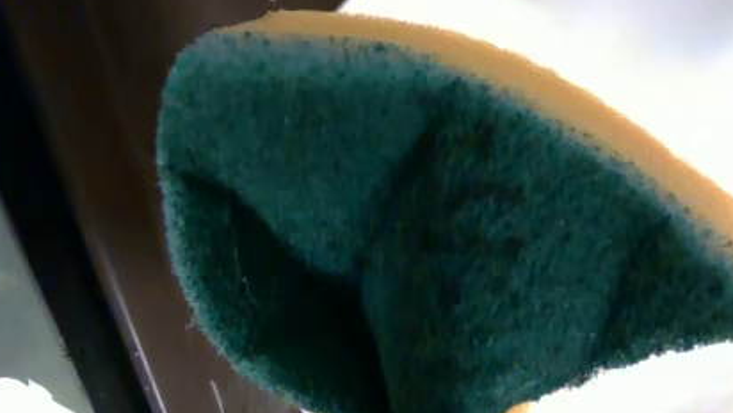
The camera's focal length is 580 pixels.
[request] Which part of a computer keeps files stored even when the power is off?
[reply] The storage drive
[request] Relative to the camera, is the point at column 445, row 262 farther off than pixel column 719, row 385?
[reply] No
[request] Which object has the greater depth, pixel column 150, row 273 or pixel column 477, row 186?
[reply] Pixel column 150, row 273
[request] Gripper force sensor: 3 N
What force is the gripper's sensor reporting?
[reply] 3 N
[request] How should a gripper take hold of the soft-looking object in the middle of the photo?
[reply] Close the gripper gently and pinch a raised fold or edge so that it doesn't slip.
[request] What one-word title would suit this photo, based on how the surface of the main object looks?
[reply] Fuzzy
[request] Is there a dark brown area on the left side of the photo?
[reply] Yes, a dark brown area runs down the left side.
